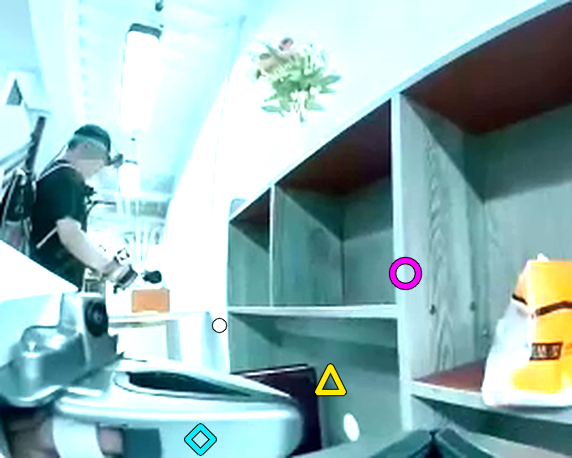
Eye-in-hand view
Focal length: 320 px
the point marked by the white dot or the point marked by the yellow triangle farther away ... The point marked by the white dot
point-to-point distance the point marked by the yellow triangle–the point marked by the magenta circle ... 41.2cm
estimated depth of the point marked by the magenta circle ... 25.7cm
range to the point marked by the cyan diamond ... 12.3cm
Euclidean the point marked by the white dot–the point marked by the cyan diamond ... 142.8cm
